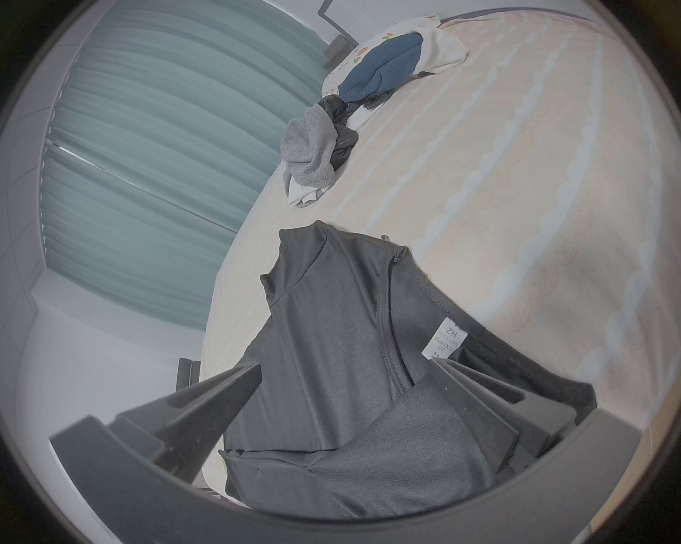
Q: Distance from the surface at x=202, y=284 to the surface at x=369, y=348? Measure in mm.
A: 2188
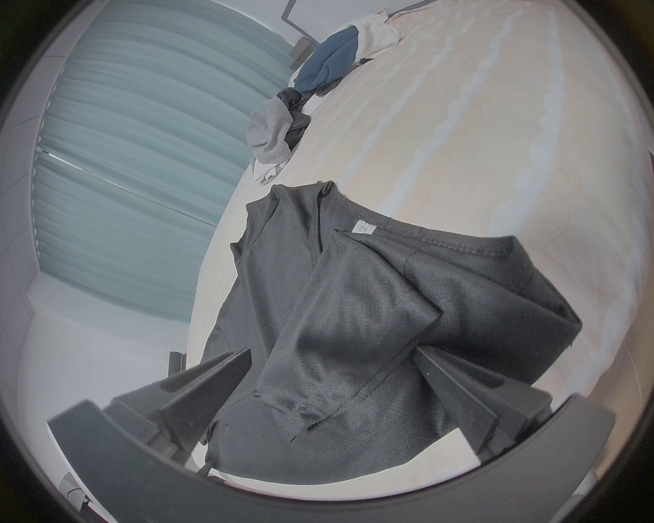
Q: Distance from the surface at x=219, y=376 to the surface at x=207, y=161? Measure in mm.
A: 1689
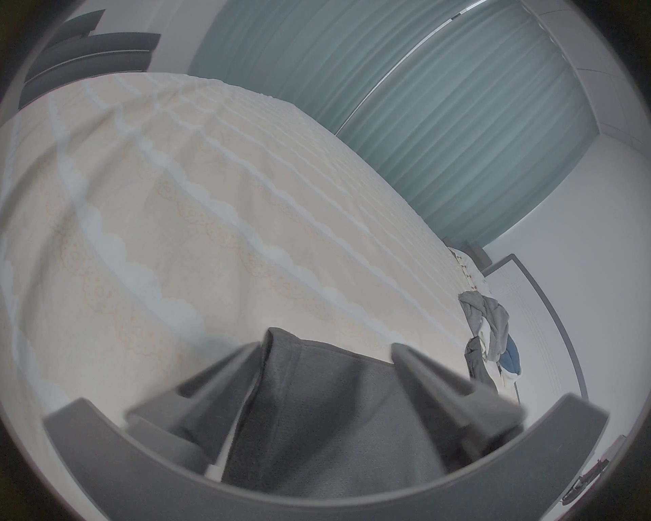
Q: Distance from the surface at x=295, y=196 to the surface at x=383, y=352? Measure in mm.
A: 190
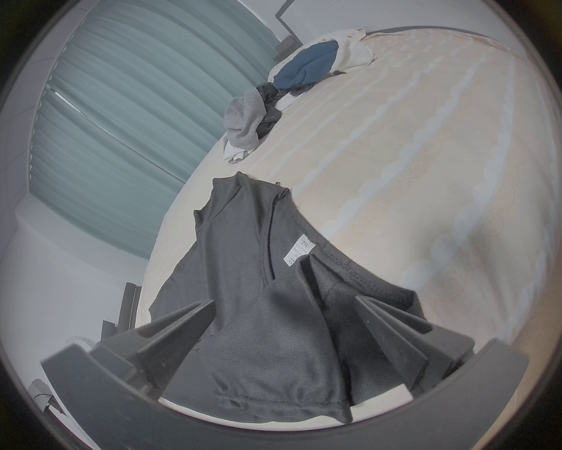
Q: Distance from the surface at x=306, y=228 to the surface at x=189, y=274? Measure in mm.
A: 275
